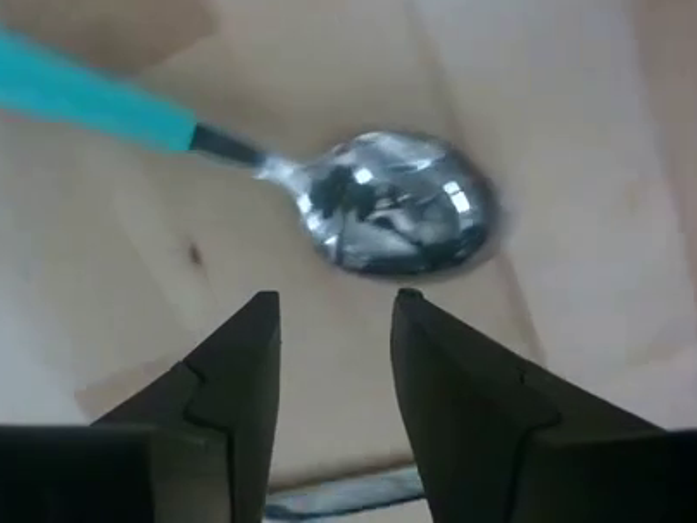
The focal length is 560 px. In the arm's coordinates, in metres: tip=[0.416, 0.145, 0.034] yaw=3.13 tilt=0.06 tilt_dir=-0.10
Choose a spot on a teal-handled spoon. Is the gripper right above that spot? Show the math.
Teal-handled spoon: at (399, 225)
Spot straight below the gripper: (331, 233)
Offset right in the picture ≈ 0.017 m
Offset up in the picture ≈ 0.002 m
Picture right, in the arm's axes = (cos(yaw), sin(yaw)) = (cos(3.13), sin(3.13)) = (-1.000, 0.012)
Picture up, in the arm's axes = (-sin(yaw), cos(yaw)) = (-0.012, -1.000)
Move = offset right * picture right + offset up * picture up = 0.017 * (-1.000, 0.012) + 0.002 * (-0.012, -1.000) = (-0.017, -0.002) m
New position = tip + move = (0.416, 0.145) + (-0.017, -0.002) = (0.399, 0.143) m
Distance to move = sqrt((-0.017)^2 + (-0.002)^2) = 0.017 m
Lined up (within 0.02 m)? 0.017 < 0.02, so yes
